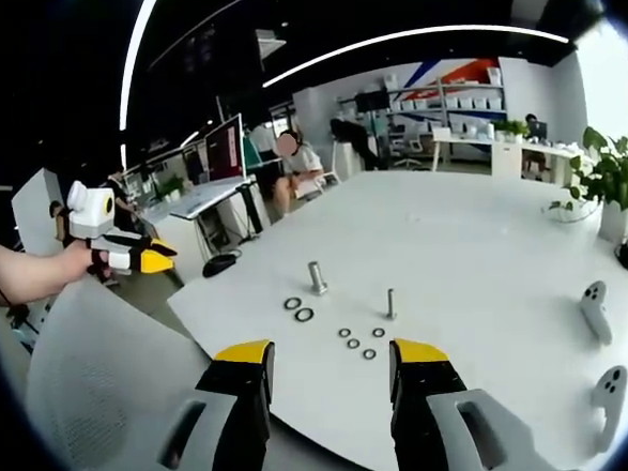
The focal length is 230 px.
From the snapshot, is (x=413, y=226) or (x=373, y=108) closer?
(x=413, y=226)

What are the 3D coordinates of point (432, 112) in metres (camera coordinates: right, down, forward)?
(2.816, -2.986, 4.332)

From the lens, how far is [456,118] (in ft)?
13.061

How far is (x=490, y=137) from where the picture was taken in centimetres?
216.7

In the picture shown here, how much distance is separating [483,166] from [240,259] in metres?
4.914

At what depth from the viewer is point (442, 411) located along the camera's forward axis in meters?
0.043

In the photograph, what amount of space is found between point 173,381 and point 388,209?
72.6 cm

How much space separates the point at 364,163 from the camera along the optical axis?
4007 millimetres

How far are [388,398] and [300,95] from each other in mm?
5623

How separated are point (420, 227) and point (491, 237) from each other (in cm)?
19.6

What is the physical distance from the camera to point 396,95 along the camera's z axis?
475.4 centimetres

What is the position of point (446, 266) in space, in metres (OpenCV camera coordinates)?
(0.264, 0.059, 0.395)

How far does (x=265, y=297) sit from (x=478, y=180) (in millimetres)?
981

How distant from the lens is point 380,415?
0.625ft

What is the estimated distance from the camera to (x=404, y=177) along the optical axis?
3.376ft

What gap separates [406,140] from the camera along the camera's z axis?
4577mm

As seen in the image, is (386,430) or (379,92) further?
(379,92)

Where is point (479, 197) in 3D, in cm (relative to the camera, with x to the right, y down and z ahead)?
(58.7, -14.1, 64.2)

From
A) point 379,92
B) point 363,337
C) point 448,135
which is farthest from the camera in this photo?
point 379,92

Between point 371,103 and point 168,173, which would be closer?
point 371,103

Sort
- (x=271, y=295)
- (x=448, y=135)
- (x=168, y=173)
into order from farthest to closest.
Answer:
(x=168, y=173)
(x=448, y=135)
(x=271, y=295)

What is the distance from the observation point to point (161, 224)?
5.523ft

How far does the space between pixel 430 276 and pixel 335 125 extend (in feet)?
14.126
